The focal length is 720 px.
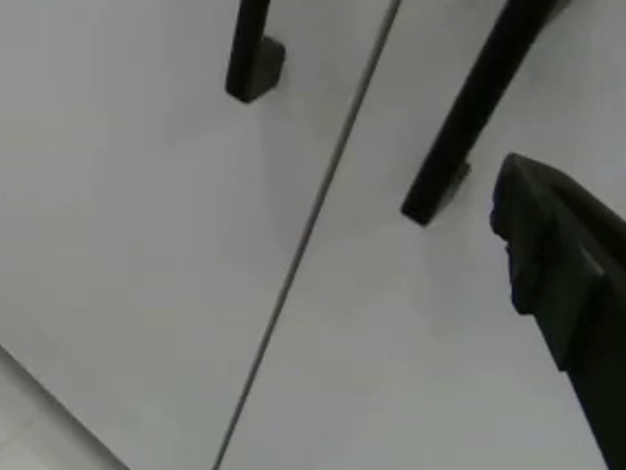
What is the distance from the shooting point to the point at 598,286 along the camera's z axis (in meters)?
0.102

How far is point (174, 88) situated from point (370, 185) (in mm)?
99

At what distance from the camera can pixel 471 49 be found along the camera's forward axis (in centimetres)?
22.2

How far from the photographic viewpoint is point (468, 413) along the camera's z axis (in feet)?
1.027

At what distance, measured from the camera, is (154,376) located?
48.8cm

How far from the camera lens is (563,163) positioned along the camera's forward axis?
226 mm

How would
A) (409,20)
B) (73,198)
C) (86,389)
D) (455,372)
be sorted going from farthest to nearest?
1. (86,389)
2. (73,198)
3. (455,372)
4. (409,20)

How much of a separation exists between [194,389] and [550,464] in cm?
22.9

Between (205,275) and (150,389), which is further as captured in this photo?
(150,389)

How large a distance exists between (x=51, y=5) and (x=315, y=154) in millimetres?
156

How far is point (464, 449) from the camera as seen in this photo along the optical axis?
32.8 centimetres

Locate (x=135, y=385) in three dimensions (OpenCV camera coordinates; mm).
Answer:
(-131, 111, 518)

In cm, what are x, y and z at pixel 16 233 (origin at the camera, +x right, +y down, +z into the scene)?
(-22.0, 0.0, 50.3)

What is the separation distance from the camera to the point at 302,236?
0.315 meters

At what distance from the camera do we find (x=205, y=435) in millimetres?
490

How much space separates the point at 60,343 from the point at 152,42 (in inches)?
13.81

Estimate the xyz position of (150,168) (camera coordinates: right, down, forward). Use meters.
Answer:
(-0.083, -0.033, 0.353)

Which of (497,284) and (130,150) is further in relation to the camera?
(130,150)

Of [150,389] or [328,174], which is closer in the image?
[328,174]

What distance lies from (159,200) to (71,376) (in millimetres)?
297

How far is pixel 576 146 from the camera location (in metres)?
0.221

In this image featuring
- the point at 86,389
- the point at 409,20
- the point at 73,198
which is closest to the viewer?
the point at 409,20

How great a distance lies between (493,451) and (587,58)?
0.175 m
